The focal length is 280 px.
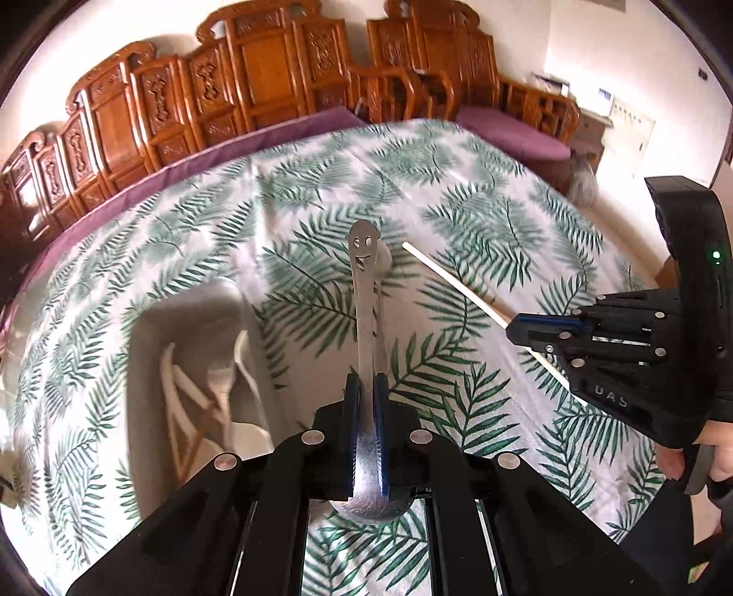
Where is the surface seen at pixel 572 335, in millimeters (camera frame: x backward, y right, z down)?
(-137, 125, 14)

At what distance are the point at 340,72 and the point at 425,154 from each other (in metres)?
0.844

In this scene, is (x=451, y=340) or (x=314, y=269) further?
(x=314, y=269)

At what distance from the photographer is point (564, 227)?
1.104ft

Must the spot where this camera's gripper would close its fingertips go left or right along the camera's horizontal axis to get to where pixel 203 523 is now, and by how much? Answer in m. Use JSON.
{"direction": "left", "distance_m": 0.037}

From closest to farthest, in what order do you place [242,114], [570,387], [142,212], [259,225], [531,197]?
[570,387] → [259,225] → [531,197] → [142,212] → [242,114]

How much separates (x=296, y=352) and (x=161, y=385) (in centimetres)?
14.0

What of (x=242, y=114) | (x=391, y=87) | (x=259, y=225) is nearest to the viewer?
(x=259, y=225)

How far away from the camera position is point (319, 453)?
76 millimetres

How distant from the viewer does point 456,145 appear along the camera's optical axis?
49.0cm

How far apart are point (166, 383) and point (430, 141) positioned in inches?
23.39

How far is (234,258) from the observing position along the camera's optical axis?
309 mm

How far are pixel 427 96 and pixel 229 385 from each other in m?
0.952

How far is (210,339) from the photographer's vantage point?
23.9cm

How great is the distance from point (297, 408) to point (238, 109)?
3.882 feet

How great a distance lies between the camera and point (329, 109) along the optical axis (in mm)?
954

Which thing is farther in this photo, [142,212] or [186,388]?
[142,212]

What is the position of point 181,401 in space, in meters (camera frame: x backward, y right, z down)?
(-0.195, -0.158, 0.077)

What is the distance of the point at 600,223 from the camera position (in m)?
1.168

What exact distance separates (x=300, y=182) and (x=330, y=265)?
0.201 m

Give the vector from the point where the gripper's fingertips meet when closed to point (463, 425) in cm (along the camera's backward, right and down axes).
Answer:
(-6.6, 7.5, 5.3)

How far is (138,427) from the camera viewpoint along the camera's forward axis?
0.152 metres

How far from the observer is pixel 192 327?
0.240 m

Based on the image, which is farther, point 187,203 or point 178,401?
point 187,203

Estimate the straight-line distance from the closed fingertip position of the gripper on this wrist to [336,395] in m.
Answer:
0.093

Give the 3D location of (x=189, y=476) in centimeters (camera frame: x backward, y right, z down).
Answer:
(-15.7, -13.5, 12.5)

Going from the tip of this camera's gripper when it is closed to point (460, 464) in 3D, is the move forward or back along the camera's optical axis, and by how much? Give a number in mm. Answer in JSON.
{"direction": "back", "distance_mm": 64}
